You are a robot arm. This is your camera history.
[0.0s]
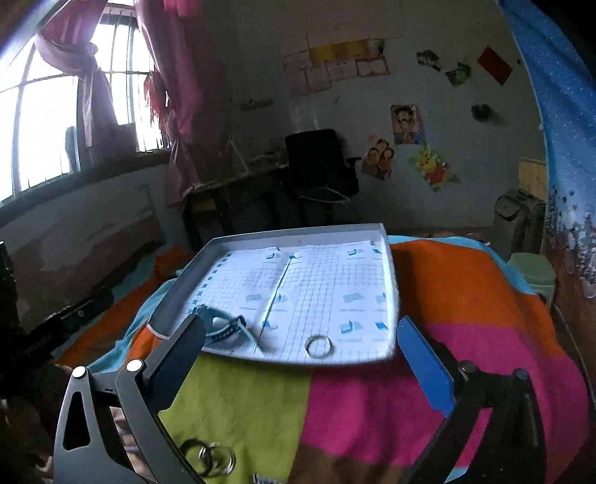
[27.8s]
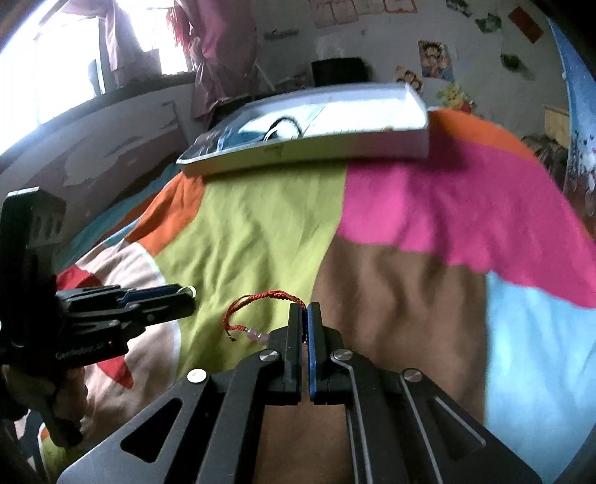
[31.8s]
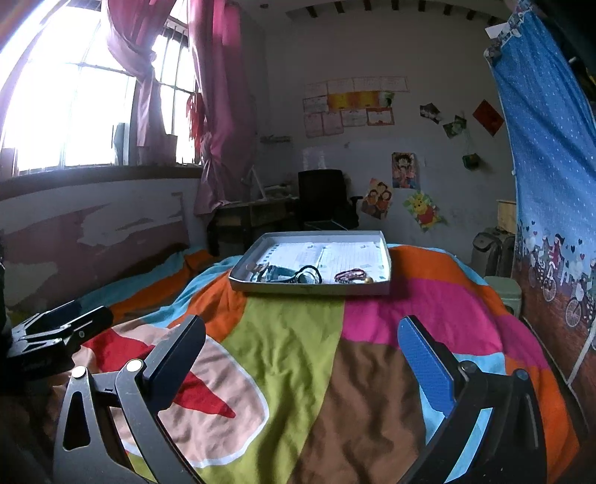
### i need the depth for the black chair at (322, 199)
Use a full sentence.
The black chair at (322, 199) appears at a camera distance of 2076 mm.

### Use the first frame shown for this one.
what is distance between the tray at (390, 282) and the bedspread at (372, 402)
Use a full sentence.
The 3D distance between the tray at (390, 282) and the bedspread at (372, 402) comes to 143 mm.

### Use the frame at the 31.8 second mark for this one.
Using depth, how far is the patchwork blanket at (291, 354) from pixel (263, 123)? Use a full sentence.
The segment joining the patchwork blanket at (291, 354) and pixel (263, 123) has a length of 2470 mm.

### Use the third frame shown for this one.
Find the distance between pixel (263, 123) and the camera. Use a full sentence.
Seen from the camera, pixel (263, 123) lies at a depth of 2224 mm.

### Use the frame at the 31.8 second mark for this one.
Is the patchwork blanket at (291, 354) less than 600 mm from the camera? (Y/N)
Y

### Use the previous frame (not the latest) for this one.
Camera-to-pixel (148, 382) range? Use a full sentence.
Seen from the camera, pixel (148, 382) lies at a depth of 129 mm.

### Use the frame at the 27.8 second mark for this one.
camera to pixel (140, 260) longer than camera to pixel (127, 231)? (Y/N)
N

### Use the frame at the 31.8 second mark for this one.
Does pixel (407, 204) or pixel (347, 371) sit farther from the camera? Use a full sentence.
Between pixel (407, 204) and pixel (347, 371), the one lying at greater depth is pixel (407, 204).

